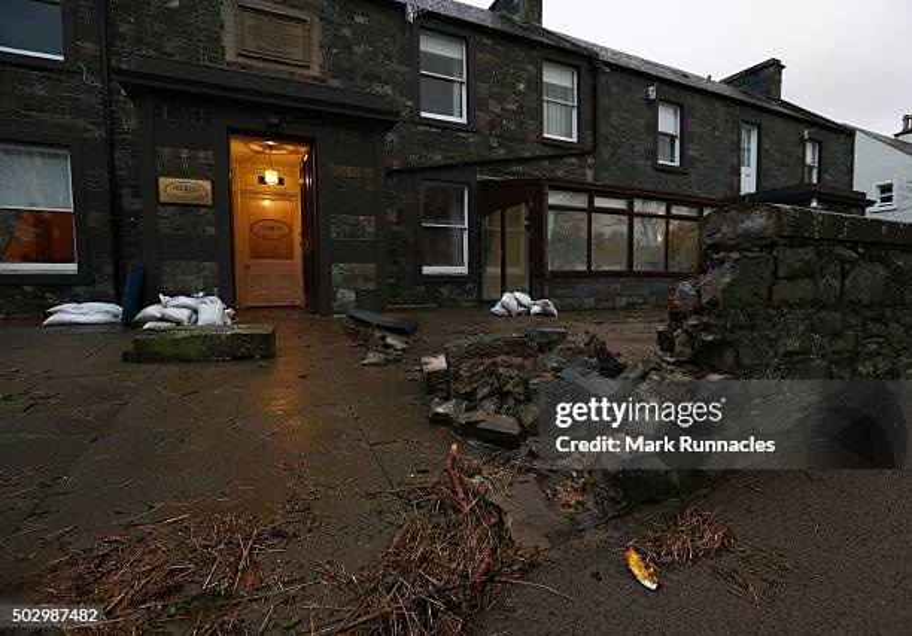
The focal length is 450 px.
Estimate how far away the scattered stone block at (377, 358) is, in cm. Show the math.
Edges: (362, 358), (393, 358)
Actual size ~ 32.7 cm
Size in the image = 393 - 362 = 31 px
Depth = focal length * actual size / size in the image = 450 * 32.7 / 31 = 474.7 cm
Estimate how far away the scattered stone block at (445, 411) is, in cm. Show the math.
Edges: (429, 411), (464, 411)
Actual size ~ 23.6 cm
Size in the image = 464 - 429 = 35 px
Depth = focal length * actual size / size in the image = 450 * 23.6 / 35 = 303.4 cm
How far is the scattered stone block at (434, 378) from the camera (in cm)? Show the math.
Edges: (432, 355), (439, 397)
Actual size ~ 33.4 cm
Size in the image = sqrt((439 - 432)**2 + (397 - 355)**2) = 43 px
Depth = focal length * actual size / size in the image = 450 * 33.4 / 43 = 349.5 cm
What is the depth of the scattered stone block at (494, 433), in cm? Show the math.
Edges: (476, 424), (523, 438)
Actual size ~ 30.3 cm
Size in the image = sqrt((523 - 476)**2 + (438 - 424)**2) = 49 px
Depth = focal length * actual size / size in the image = 450 * 30.3 / 49 = 278.3 cm
